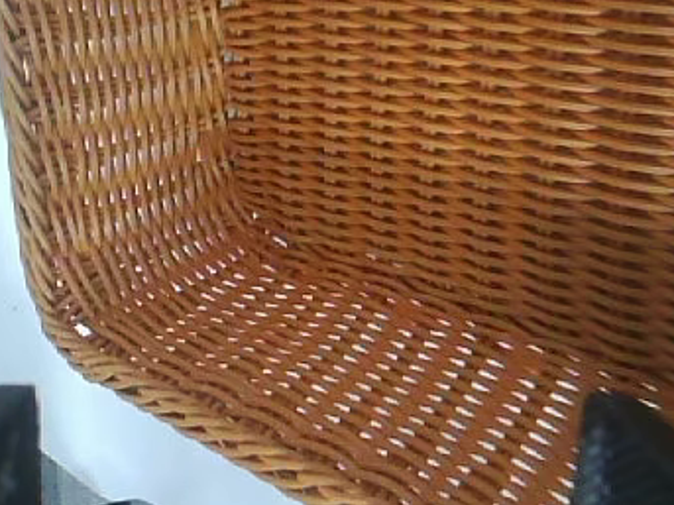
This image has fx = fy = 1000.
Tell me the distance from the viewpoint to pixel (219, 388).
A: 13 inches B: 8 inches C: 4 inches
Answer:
A
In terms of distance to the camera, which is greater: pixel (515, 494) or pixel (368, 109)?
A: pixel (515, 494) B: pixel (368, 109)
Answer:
B
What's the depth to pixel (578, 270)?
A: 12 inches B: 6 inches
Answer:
A
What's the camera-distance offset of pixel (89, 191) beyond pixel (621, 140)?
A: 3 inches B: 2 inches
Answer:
A
